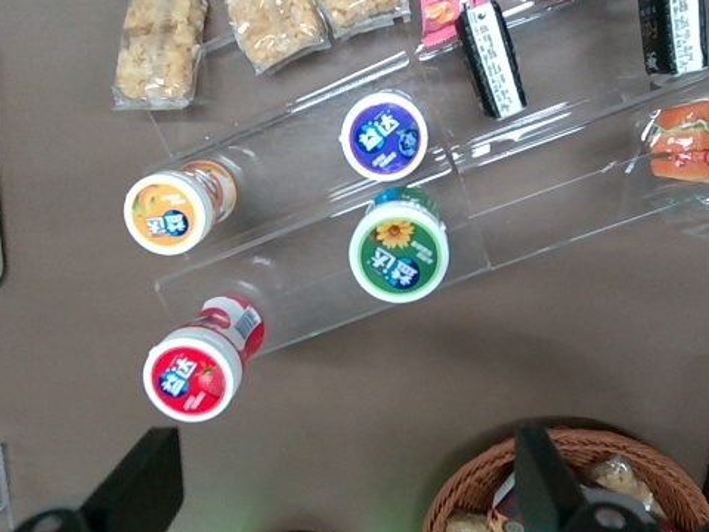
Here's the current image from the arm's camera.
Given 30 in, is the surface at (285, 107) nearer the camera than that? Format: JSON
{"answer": true}
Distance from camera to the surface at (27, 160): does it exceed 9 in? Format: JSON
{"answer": true}
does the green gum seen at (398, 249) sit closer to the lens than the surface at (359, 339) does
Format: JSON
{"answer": true}
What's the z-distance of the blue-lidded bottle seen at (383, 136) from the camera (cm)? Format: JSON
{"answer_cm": 35.4}
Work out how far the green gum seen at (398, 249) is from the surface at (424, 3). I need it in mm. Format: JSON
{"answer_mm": 226}
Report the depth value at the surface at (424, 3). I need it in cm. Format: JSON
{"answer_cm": 42.4}
